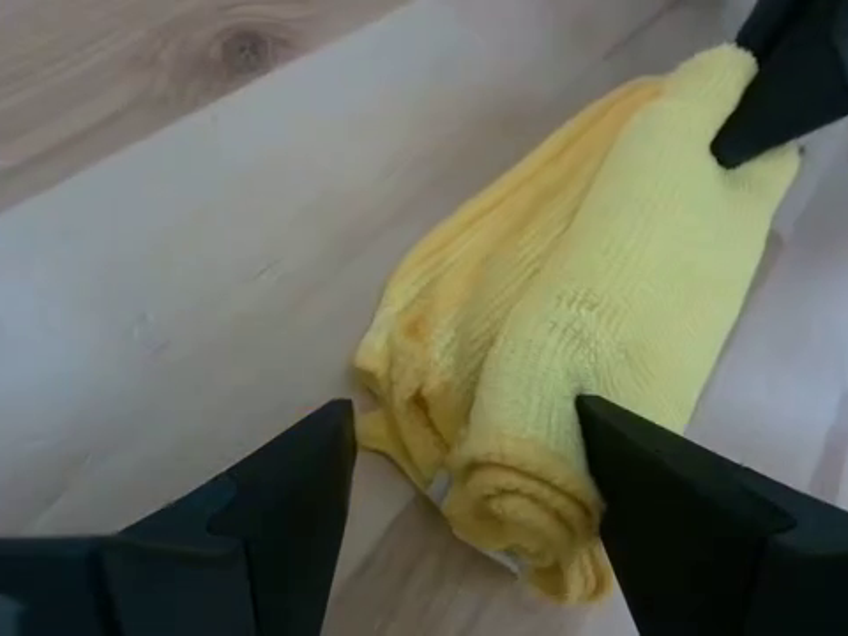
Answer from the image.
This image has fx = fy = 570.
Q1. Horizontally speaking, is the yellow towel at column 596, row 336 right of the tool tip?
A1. yes

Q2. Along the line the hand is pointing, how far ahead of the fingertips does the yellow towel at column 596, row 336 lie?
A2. around 0.4 inches

